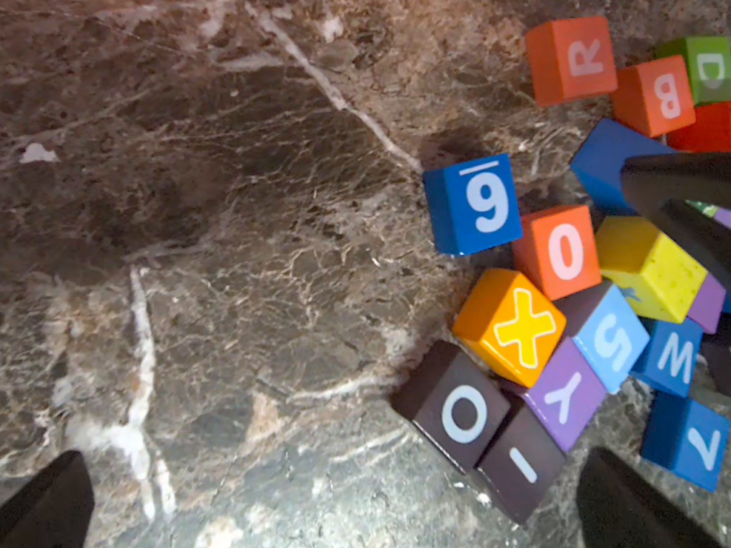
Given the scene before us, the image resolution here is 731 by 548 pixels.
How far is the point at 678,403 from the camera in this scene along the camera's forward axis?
235mm

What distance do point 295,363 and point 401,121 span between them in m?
0.089

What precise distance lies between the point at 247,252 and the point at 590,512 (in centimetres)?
11.0

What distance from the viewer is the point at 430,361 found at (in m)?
0.189

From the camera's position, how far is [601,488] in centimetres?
9.8

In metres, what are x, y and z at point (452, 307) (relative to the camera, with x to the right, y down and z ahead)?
(0.032, 0.010, 0.197)

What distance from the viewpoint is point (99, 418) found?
14.8 centimetres

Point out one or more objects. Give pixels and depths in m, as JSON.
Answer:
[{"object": "desk", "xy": [172, 69], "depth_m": 0.146}]

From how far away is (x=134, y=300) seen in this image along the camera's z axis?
0.488 ft

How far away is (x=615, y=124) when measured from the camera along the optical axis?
21.9 centimetres

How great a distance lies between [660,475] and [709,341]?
6.1 cm

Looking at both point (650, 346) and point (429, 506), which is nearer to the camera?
point (429, 506)

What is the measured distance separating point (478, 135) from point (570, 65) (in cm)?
4.4

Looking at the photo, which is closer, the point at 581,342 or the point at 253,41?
the point at 253,41

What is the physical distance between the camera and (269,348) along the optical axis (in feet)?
0.551

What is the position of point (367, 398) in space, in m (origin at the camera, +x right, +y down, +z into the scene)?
(0.000, 0.039, 0.185)

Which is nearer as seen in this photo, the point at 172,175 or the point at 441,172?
the point at 172,175

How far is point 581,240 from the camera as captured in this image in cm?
20.0
